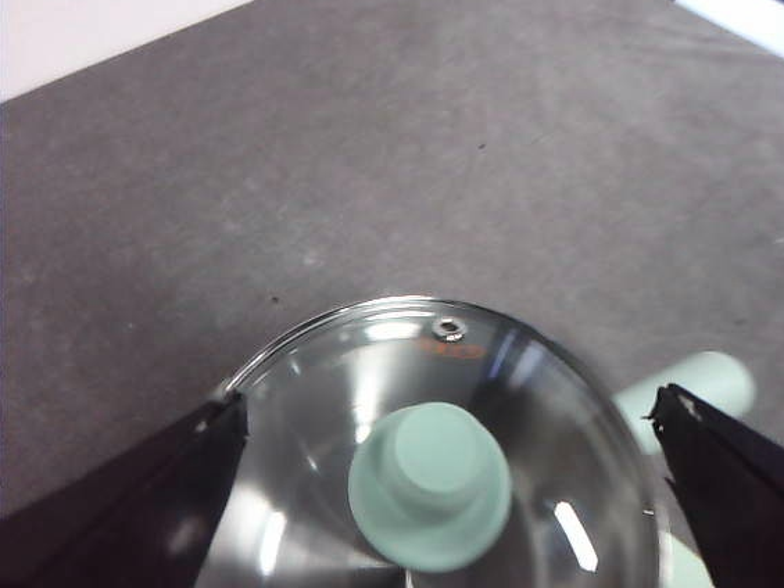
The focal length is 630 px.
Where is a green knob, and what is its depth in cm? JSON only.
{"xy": [428, 484], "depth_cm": 17.2}
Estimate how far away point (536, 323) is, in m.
0.435
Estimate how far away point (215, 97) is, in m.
0.533
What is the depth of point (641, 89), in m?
0.624
